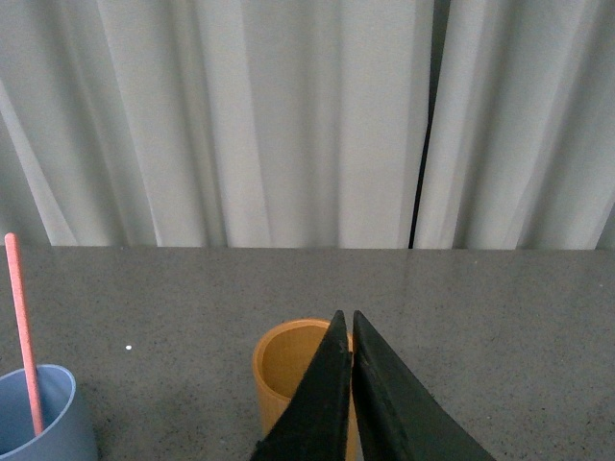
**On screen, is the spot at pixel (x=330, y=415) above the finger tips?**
No.

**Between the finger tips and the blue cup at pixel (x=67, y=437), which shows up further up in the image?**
The finger tips.

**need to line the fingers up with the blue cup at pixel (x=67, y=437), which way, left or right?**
Left.

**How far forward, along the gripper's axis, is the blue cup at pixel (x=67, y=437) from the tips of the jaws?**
3.4 inches.

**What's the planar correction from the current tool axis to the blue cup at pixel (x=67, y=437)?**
Left: 7.1 inches, down: 7.6 inches.

